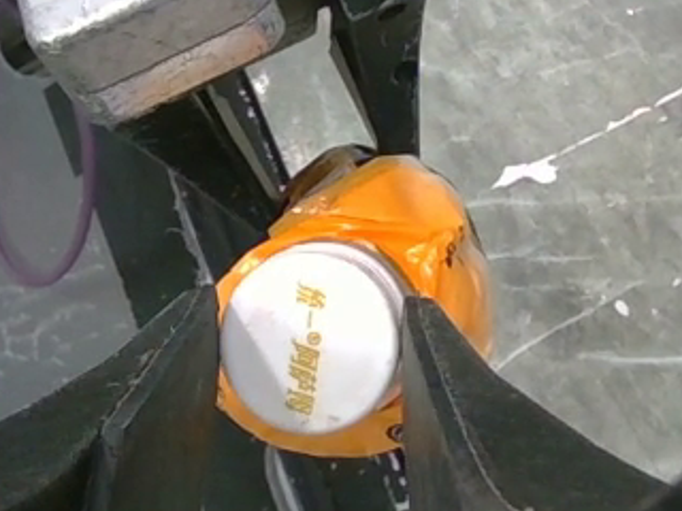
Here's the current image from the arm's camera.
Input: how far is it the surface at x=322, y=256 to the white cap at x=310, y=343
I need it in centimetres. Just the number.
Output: 1.4
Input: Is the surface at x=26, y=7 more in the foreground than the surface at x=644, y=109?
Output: yes
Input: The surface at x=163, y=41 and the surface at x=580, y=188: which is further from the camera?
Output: surface at x=580, y=188
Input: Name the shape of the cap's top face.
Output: Round, like a disc
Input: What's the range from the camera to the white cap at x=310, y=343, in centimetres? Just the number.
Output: 14.9
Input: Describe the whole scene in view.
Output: A bottle with an orange wrapper and a white cap sits between two dark gripper fingers, seen from its capped end. Black frame parts and a silvery metal block are behind it, and a purple cable curves on the left. The grey floor is scuffed and marked with white patches and lines.
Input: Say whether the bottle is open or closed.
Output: It is closed, with its cap on.
